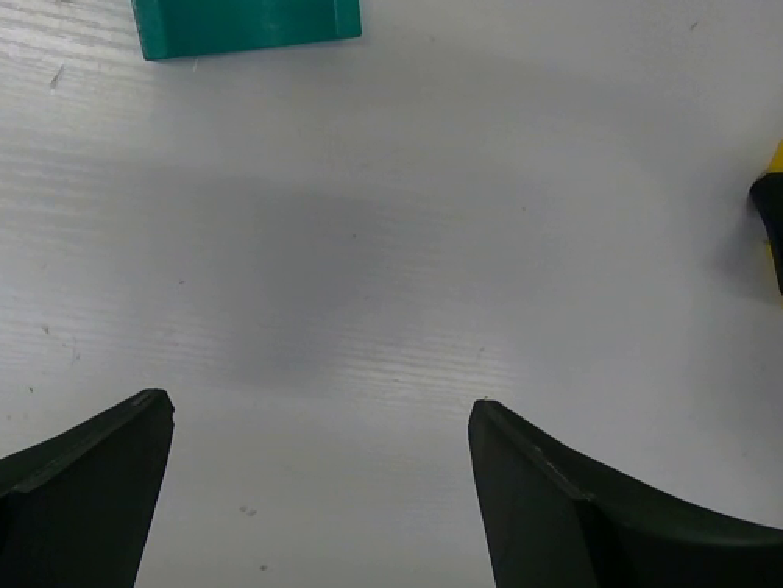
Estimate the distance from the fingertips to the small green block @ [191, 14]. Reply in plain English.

Approximately 14.2 centimeters.

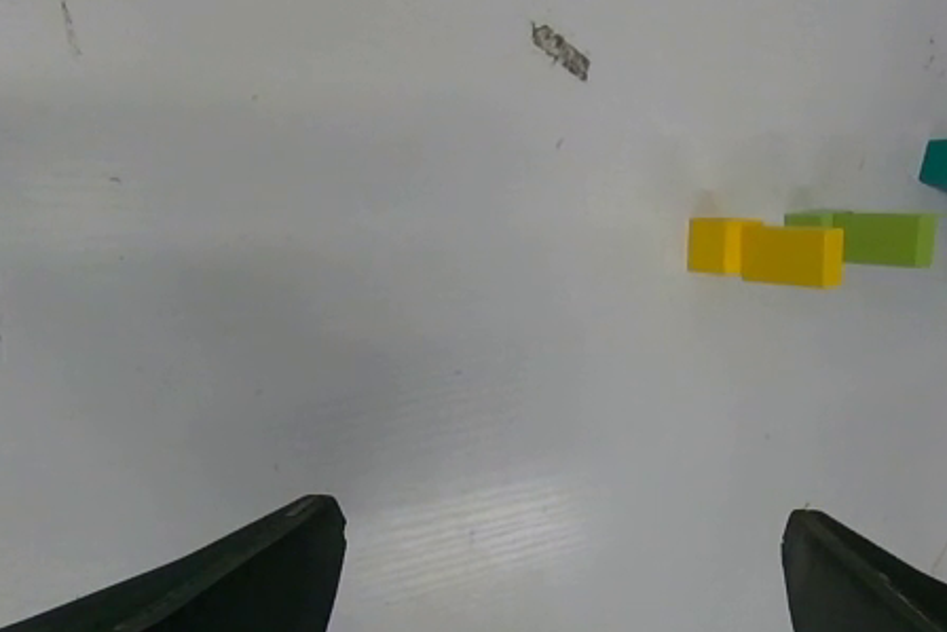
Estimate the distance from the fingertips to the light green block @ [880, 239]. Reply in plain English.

Approximately 31.0 centimeters.

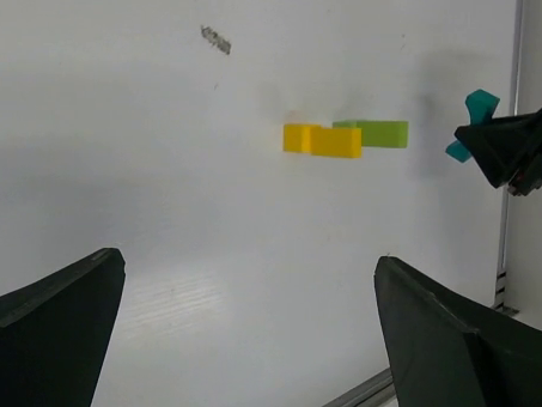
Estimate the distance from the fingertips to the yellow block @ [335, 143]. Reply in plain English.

Approximately 27.3 centimeters.

